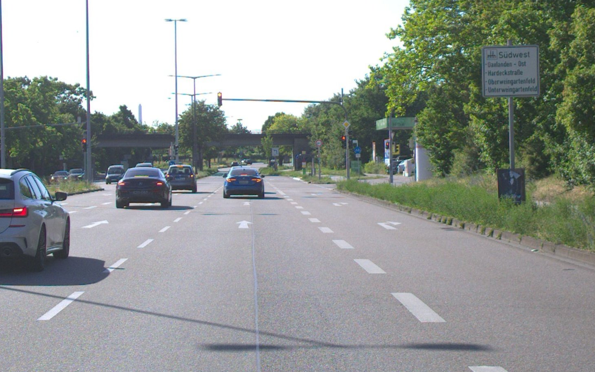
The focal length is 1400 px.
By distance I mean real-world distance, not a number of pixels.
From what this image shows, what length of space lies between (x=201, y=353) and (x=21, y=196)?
803 centimetres

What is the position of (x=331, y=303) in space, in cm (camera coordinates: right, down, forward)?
(37, 127, 1521)

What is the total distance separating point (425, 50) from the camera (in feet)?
238

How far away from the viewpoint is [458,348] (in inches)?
459

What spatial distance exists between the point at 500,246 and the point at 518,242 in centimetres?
145

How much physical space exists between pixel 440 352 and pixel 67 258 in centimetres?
1137

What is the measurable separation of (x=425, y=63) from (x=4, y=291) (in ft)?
190

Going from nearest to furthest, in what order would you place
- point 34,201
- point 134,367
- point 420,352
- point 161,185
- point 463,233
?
point 134,367
point 420,352
point 34,201
point 463,233
point 161,185

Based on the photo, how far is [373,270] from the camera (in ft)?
65.1

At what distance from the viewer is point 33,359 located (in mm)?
10649

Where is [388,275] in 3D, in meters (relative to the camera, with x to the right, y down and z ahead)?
(1.24, 1.21, 19.00)

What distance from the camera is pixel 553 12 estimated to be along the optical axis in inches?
1664

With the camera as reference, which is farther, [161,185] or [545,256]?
[161,185]

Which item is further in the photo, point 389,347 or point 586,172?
point 586,172

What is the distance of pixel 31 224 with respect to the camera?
1824cm

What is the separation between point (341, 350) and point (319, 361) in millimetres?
573

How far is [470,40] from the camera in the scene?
6897 cm

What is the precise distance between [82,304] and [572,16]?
30095 mm

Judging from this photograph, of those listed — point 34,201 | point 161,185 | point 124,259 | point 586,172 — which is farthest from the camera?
point 161,185

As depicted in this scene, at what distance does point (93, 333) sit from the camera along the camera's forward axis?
486 inches

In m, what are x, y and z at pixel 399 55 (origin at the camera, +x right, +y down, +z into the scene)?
(5.46, -6.99, 75.47)

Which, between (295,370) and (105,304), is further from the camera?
(105,304)

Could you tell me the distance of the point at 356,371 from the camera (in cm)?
1041
